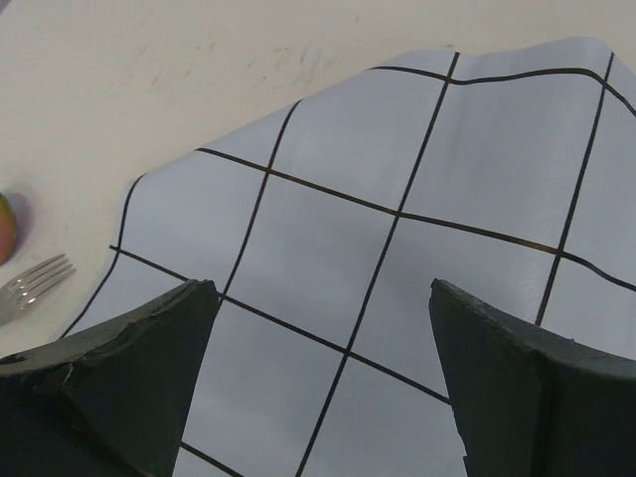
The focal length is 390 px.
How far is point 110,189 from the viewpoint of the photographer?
0.897 ft

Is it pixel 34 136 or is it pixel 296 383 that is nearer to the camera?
pixel 296 383

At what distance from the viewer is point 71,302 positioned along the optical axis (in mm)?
258

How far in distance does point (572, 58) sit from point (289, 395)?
0.227 metres

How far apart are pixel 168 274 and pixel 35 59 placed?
222mm

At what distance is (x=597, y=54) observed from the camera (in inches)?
7.10

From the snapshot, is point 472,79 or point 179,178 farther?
point 179,178

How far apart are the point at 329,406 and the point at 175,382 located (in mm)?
126

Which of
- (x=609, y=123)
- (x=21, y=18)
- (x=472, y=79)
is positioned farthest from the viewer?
(x=21, y=18)

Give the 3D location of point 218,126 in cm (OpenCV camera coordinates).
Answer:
(-7.0, -8.1, 27.2)

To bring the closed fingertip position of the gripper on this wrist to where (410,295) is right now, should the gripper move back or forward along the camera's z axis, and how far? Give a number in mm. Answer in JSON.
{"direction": "forward", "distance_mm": 72}

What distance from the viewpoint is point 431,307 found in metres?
0.148

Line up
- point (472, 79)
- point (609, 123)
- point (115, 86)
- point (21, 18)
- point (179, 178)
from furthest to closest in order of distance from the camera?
point (21, 18), point (115, 86), point (179, 178), point (472, 79), point (609, 123)

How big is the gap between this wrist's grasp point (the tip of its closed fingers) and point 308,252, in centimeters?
9.2

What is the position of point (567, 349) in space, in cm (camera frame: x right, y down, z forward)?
(5.3, 2.3, 8.1)

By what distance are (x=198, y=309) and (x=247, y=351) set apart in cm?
10.6

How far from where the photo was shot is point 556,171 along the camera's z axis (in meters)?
0.190

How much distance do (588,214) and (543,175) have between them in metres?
0.029

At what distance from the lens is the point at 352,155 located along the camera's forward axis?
23.4cm

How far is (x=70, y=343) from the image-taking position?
8.5 centimetres

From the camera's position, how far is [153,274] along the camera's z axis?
253 mm

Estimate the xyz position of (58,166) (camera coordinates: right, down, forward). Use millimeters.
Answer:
(-192, -56, 284)

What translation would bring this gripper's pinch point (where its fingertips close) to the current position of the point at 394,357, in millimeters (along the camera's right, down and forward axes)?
(42, 46, 68)

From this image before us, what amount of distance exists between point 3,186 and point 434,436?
0.341 metres

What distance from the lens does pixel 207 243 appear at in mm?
252

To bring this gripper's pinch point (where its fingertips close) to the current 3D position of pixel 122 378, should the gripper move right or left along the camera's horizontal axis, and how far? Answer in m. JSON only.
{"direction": "left", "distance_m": 0.043}

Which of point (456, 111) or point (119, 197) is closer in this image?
point (456, 111)
